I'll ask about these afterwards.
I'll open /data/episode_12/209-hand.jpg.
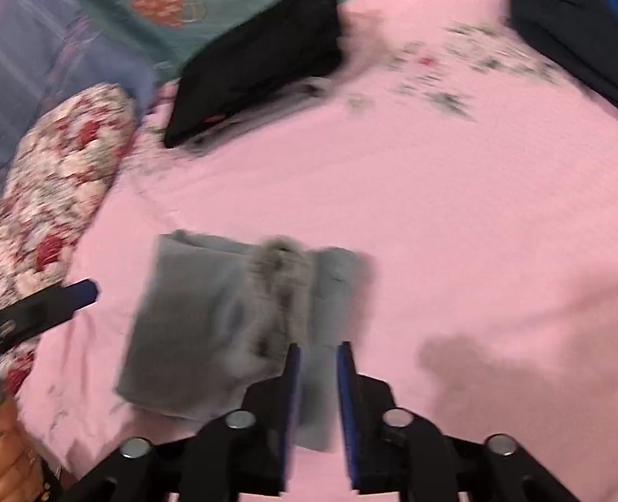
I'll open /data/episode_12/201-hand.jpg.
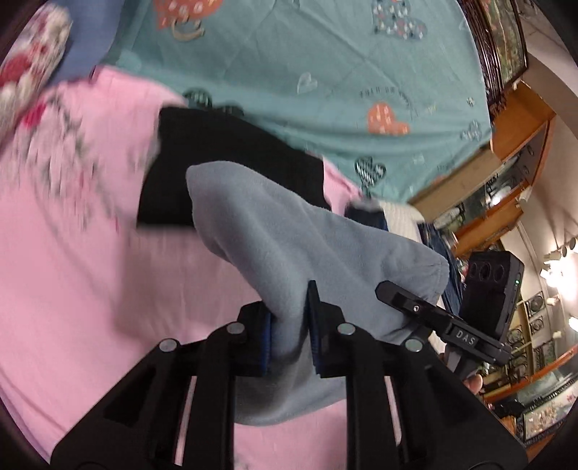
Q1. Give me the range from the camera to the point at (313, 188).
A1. ~34.3 cm

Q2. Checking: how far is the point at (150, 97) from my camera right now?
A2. ~28.9 cm

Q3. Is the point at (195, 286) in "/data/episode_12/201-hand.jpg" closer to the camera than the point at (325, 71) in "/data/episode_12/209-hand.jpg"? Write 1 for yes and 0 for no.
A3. 1

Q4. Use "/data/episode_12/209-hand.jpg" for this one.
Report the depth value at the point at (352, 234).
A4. ~27.3 cm

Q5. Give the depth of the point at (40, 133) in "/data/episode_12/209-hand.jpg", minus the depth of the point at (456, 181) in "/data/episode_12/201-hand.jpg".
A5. -21.0 cm

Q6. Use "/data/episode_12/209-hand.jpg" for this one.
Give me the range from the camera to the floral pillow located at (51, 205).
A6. ~55.6 cm

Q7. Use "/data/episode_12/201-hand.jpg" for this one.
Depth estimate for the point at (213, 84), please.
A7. ~37.8 cm

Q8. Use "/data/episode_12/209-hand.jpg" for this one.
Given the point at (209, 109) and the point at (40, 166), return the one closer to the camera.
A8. the point at (209, 109)

